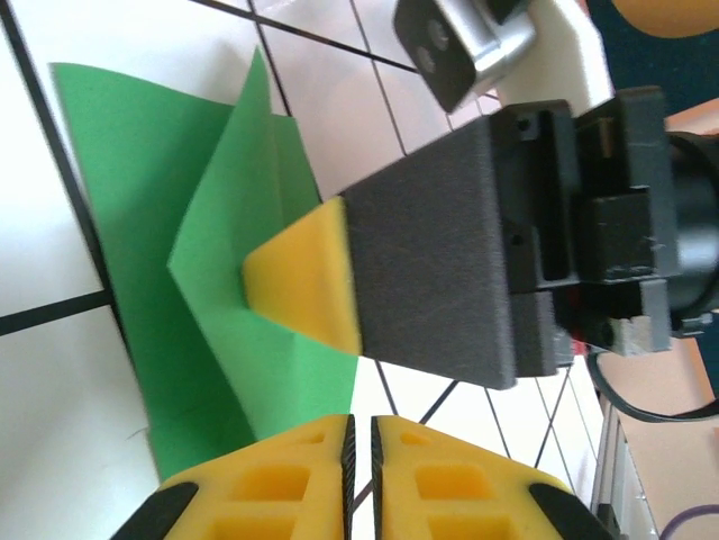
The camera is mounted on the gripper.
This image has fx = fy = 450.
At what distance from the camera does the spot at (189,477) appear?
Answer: The distance from the camera to the spot at (189,477) is 66 mm.
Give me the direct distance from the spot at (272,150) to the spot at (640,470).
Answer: The distance of the spot at (272,150) from the spot at (640,470) is about 685 mm.
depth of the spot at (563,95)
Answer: The distance between the lens and the spot at (563,95) is 132 mm.
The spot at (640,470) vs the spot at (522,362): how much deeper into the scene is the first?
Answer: The range offset of the spot at (640,470) beyond the spot at (522,362) is 500 mm.
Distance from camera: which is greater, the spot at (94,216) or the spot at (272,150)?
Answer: Of the spot at (94,216) and the spot at (272,150), the one with the larger depth is the spot at (272,150).
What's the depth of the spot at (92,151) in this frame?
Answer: The distance from the camera to the spot at (92,151) comes out to 121 mm.
